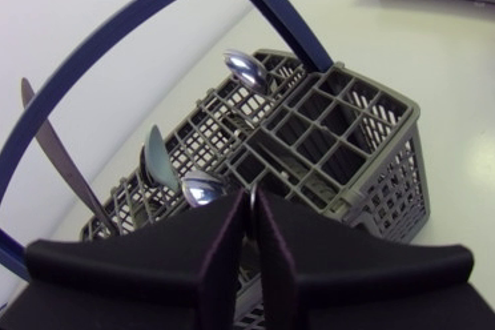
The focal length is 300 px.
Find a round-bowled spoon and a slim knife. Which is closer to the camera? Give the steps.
Round-bowled spoon: pixel (244, 71), depth ≈ 17.9 cm
Slim knife: pixel (57, 160), depth ≈ 15.5 cm
Compare the depths: 15.5 < 17.9
Answer: slim knife
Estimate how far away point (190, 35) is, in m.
0.62
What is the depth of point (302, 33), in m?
0.15
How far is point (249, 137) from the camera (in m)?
0.17
